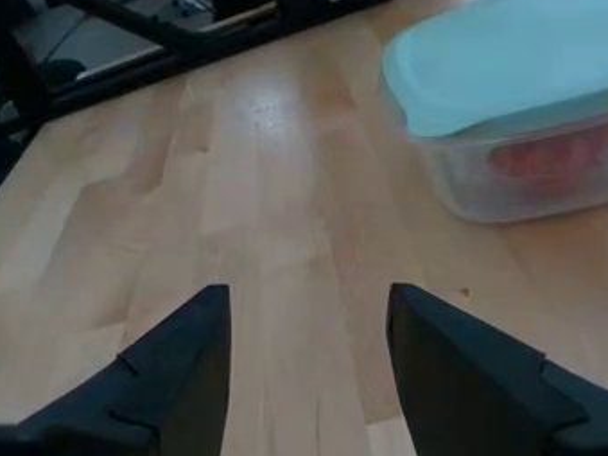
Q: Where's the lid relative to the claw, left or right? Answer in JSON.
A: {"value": "right"}
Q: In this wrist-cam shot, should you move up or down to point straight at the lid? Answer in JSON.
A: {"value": "up"}
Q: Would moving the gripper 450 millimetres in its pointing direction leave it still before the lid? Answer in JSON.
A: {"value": false}
